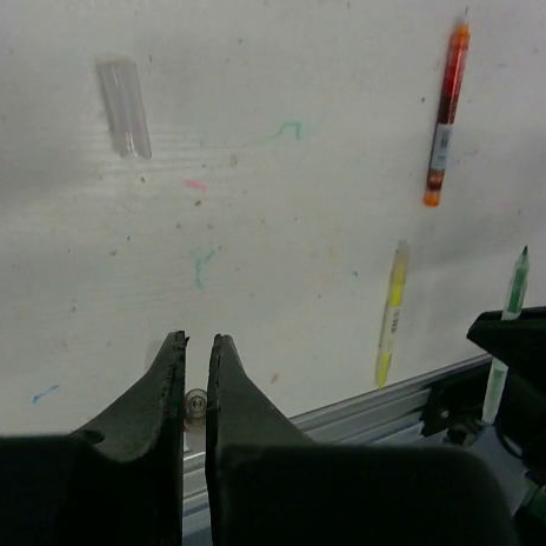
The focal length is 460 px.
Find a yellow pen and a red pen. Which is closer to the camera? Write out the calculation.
Yellow pen: at (391, 313), depth ≈ 36.3 cm
Red pen: at (459, 40), depth ≈ 26.9 cm
Compare the depths: 26.9 < 36.3
Closer to the camera: red pen
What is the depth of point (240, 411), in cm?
8.8
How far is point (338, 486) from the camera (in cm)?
3.2
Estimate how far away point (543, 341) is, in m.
0.274
